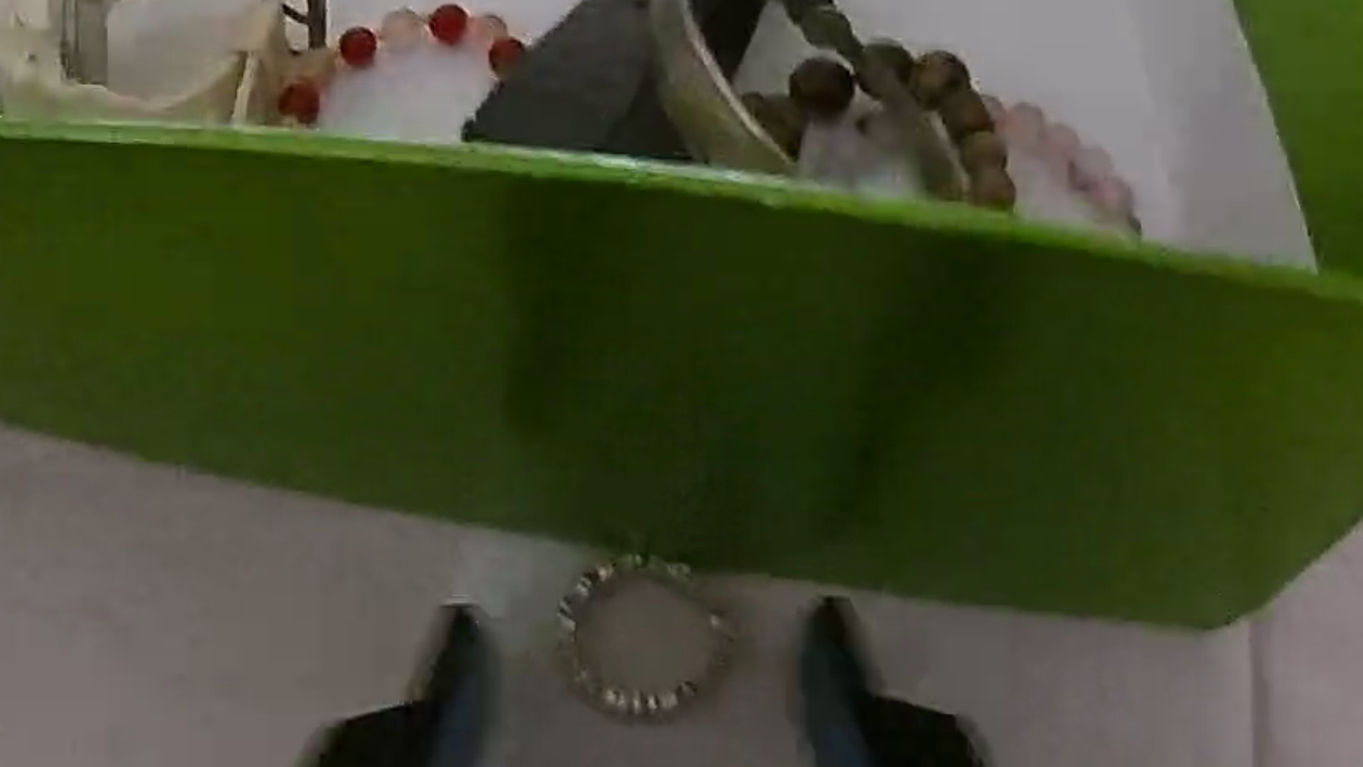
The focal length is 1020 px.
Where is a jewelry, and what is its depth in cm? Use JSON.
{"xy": [641, 704], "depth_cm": 12.5}
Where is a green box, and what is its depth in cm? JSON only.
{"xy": [714, 368], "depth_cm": 9.3}
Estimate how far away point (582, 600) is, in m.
0.133
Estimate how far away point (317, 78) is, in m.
0.187
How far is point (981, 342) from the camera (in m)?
0.083
